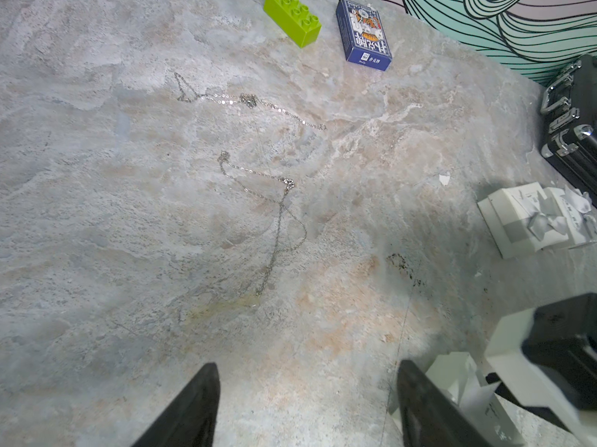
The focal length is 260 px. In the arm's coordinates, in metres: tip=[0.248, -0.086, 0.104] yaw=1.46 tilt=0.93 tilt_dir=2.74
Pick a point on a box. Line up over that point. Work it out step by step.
Box: at (367, 50)
Spot straight below the gripper: (259, 357)
Gap right in the image ≈ 0.110 m
Gap up in the image ≈ 0.326 m
Image right, in the arm's axes = (cos(yaw), sin(yaw)) = (cos(1.46), sin(1.46)) = (0.111, 0.994)
Image up, in the arm's axes = (-sin(yaw), cos(yaw)) = (-0.994, 0.111)
Move = gap right · image right + gap up · image up = 0.110 · (0.111, 0.994) + 0.326 · (-0.994, 0.111) = (-0.312, 0.146) m
New position = tip + move = (0.248, -0.086) + (-0.312, 0.146) = (-0.064, 0.060) m
Distance to move = √((-0.312)² + 0.146²) = 0.344 m
Lined up before the move (within 0.02 m)? 0.344 ≥ 0.02, so no
